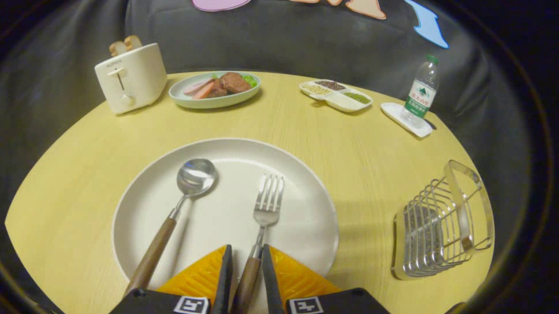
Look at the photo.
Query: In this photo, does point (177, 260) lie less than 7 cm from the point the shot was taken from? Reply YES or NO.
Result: NO.
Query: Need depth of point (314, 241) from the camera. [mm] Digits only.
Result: 155
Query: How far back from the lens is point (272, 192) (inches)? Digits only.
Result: 7.7
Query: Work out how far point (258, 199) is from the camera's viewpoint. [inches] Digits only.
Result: 7.4
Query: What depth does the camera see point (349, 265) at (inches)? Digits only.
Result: 5.8
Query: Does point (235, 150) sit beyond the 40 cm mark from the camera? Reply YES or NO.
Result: NO.
